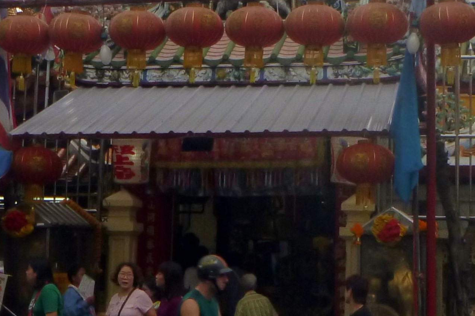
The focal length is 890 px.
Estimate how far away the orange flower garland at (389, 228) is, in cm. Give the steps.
Opposite edges: (371, 228), (407, 228)
True size ≈ 34.1 cm
Apparent size = 407 − 371 = 36 px
Distance = focal length × true size / apparent size = 890 × 34.1 / 36 = 843.0 cm
